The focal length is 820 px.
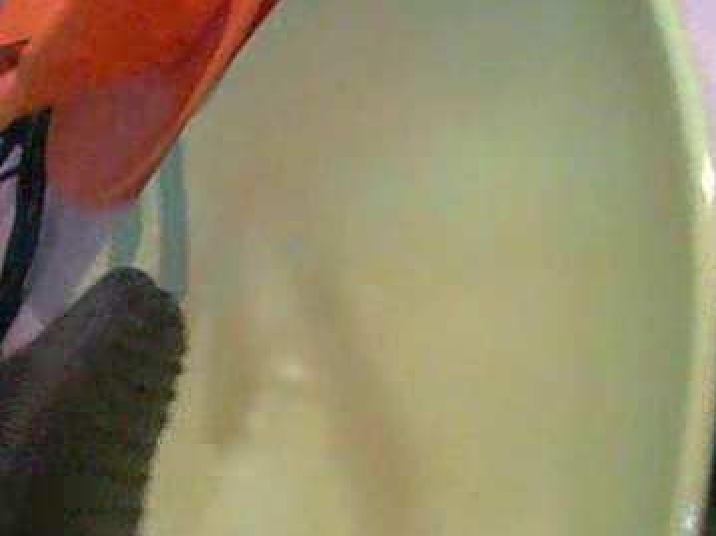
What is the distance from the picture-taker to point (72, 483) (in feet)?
0.24

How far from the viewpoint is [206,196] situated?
8.52 inches

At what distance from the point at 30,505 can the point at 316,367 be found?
9.3 centimetres

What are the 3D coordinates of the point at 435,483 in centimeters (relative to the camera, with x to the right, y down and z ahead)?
(1.1, 3.2, 11.9)

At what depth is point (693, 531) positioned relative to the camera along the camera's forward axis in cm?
7.1

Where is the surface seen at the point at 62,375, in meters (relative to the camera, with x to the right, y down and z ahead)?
(-0.028, 0.010, 0.075)

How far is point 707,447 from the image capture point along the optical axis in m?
0.07

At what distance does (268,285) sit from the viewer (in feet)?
0.58

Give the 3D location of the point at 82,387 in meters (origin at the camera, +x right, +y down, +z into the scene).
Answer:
(-0.026, 0.011, 0.076)

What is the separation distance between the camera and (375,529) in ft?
0.42

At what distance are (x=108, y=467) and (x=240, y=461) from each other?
3.56 inches

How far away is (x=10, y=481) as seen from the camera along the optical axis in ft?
0.21

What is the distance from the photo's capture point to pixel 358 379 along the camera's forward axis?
0.475ft

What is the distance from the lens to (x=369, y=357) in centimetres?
14.4

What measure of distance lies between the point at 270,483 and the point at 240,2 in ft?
0.57

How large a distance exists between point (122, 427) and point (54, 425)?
0.051ft

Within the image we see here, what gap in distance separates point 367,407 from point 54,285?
0.910 ft

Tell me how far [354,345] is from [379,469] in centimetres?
2.6

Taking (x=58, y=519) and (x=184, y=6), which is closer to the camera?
(x=58, y=519)
